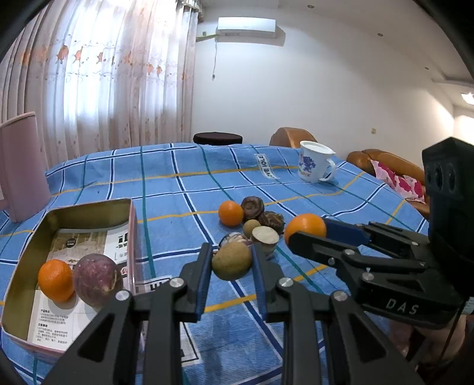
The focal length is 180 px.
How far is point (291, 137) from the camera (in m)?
1.379
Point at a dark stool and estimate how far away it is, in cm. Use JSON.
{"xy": [203, 138], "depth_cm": 200.4}
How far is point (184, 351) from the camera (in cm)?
10.3
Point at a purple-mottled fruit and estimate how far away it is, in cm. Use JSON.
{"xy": [97, 277], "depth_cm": 10.7}
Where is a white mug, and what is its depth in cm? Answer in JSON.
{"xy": [315, 155], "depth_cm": 42.3}
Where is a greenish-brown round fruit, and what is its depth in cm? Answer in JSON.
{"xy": [233, 259], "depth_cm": 10.4}
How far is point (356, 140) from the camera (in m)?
2.196
